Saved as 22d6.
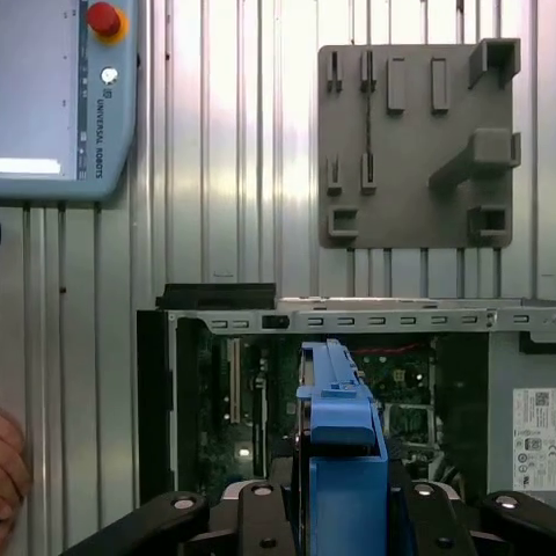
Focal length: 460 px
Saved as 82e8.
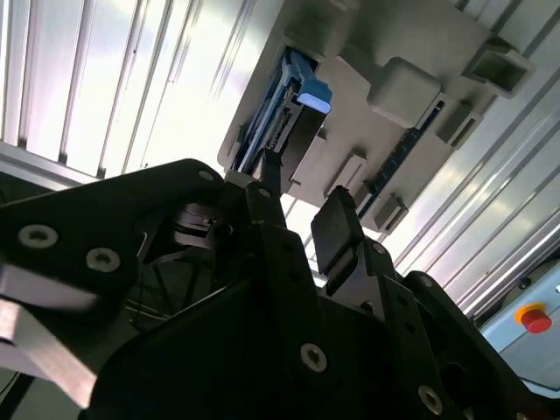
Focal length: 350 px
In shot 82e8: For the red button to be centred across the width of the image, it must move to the left.
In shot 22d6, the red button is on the left.
